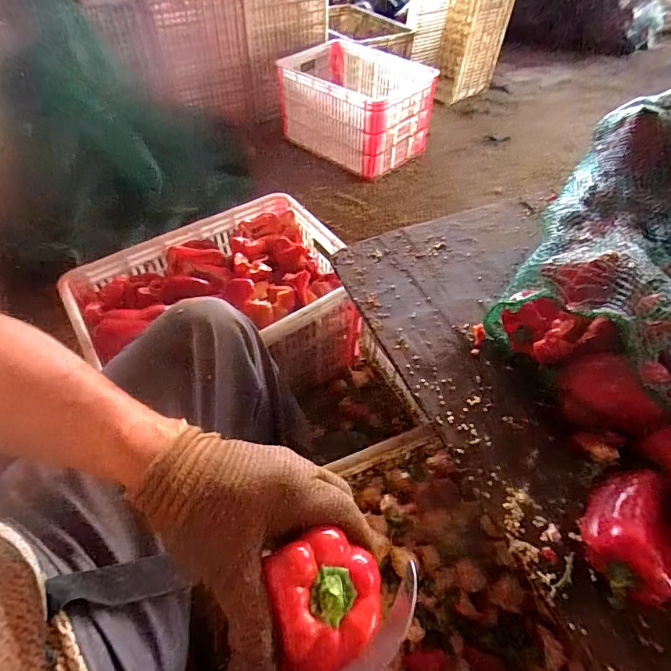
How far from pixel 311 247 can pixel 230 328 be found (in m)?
0.49

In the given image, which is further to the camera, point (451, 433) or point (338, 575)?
point (451, 433)

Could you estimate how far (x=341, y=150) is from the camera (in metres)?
1.47

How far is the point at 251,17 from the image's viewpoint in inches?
54.10

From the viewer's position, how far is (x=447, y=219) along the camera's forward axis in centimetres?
81.4

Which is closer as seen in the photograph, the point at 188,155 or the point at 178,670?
the point at 178,670

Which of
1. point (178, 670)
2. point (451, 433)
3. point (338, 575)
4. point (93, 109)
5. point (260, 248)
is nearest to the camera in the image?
point (338, 575)

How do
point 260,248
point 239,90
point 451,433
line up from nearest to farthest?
point 451,433, point 260,248, point 239,90

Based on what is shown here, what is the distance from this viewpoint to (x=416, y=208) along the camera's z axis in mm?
1407

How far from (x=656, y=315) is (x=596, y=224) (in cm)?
22.2

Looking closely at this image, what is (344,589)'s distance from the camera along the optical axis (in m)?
0.26

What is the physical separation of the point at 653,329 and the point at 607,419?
0.12 metres

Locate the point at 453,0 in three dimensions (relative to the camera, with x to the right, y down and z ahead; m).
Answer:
(0.499, -1.429, 1.752)

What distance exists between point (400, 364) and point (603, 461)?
0.868ft

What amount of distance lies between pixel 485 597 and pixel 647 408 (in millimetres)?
306

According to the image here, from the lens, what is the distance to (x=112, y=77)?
1.23 m

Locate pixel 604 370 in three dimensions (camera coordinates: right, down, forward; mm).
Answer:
(328, 42, 535)

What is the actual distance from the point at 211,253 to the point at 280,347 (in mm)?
249

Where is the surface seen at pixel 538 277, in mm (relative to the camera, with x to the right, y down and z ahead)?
(277, -80, 588)

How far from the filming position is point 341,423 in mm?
932

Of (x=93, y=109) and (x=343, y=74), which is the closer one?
(x=93, y=109)

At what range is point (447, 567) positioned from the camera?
58.0 centimetres

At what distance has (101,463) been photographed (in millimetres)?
273
